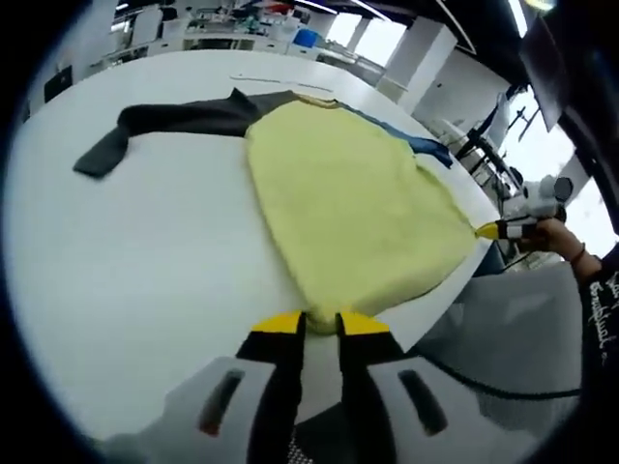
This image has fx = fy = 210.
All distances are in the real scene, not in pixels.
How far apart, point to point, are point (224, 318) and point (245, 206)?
0.099 m.

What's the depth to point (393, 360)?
0.066 m.

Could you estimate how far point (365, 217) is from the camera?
0.216 m.

